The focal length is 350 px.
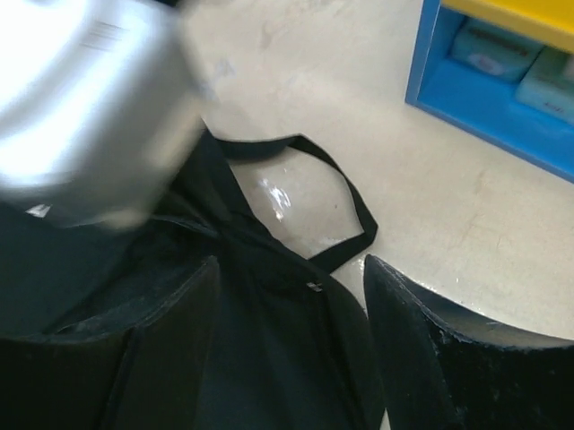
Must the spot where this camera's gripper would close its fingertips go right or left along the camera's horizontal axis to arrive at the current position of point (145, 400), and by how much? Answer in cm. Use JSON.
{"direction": "left", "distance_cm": 3.1}

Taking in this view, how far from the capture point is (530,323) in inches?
11.55

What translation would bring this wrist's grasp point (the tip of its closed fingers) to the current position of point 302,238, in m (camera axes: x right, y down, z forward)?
(0.010, 0.000, 0.200)

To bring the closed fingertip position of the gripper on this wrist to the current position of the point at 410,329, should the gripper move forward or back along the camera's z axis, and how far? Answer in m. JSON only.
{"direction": "back", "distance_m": 0.060}

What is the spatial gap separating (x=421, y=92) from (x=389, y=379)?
0.30 metres

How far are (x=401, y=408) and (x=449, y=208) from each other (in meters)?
0.27

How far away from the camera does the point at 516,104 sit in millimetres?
325

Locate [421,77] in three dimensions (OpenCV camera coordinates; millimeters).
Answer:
(113, -127, 311)

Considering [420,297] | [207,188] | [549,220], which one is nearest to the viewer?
[420,297]

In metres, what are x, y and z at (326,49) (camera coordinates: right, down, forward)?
(0.036, -0.192, 0.393)

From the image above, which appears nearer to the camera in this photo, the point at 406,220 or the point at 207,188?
the point at 207,188

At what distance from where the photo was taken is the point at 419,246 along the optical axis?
325mm

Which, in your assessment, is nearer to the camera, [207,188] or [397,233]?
[207,188]

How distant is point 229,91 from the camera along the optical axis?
1.330 feet

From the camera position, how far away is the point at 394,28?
0.38 m

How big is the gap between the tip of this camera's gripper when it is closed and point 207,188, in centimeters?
8.3

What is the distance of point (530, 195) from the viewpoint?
31.6 centimetres

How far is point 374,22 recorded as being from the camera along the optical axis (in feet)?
1.27

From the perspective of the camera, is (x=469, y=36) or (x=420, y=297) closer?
(x=420, y=297)

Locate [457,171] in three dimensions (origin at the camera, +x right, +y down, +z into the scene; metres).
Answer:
(0.156, -0.047, 0.334)

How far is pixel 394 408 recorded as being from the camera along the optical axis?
0.10 meters

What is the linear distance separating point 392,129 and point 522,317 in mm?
207

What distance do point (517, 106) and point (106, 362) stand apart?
1.248ft

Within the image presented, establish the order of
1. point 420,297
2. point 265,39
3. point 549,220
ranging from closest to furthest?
1. point 420,297
2. point 549,220
3. point 265,39

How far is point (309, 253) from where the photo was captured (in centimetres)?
34.4

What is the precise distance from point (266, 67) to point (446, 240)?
0.27 meters

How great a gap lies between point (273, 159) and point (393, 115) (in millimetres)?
132
